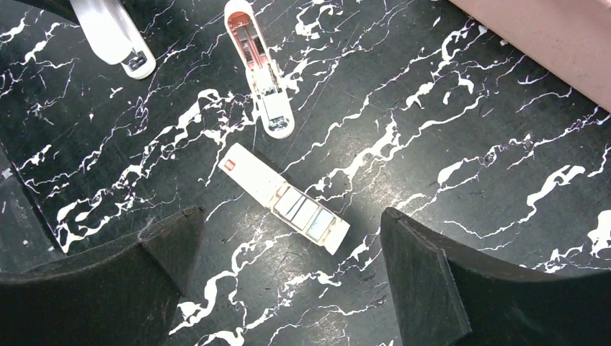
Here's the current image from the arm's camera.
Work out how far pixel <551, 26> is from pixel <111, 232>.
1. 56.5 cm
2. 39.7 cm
2.

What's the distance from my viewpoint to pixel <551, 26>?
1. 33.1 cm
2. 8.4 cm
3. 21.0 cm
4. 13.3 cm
3.

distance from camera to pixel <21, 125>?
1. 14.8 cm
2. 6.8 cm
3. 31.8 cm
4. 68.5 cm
3.

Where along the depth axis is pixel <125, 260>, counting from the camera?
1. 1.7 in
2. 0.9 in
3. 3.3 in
3.

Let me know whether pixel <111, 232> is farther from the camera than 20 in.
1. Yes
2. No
2.

